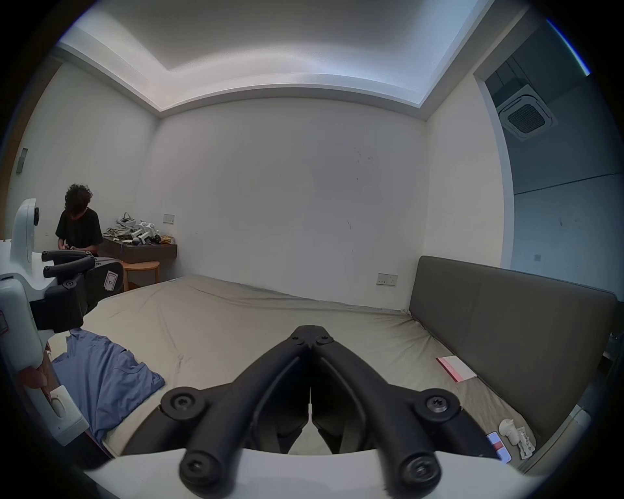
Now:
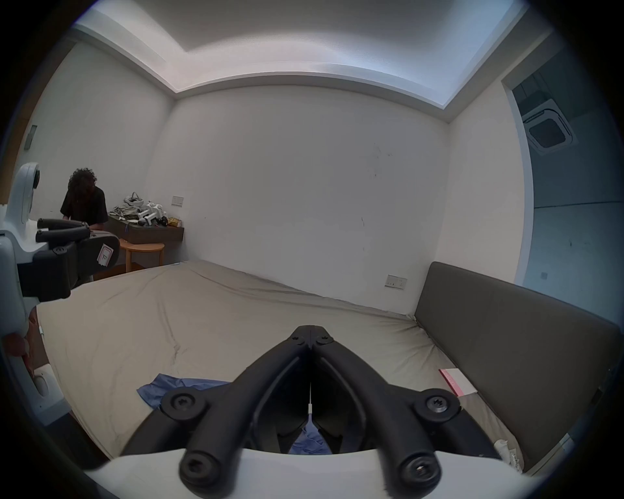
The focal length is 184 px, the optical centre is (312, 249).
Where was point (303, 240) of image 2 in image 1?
[293, 247]
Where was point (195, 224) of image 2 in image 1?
[187, 240]
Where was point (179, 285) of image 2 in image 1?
[177, 300]
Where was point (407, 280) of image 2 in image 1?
[398, 276]
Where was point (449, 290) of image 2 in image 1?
[439, 281]
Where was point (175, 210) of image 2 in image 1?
[167, 228]
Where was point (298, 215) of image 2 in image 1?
[286, 223]
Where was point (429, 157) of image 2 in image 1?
[409, 156]
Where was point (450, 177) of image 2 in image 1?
[431, 173]
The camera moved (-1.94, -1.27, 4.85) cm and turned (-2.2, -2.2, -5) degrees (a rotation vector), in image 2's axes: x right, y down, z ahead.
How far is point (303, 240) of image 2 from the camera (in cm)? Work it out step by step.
Same point in image 1: (293, 247)
Lens distortion: small
Without the rotation = (293, 247) rotated by (2.2, 2.2, 5) degrees = (301, 239)
Disparity in x = 301 − 303 = -2 px, too small to triangulate
Estimated depth ≈ 143.5 cm
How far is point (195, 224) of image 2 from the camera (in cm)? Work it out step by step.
Same point in image 1: (187, 240)
Lens distortion: too large to triangulate
Estimated depth ≈ 153.5 cm
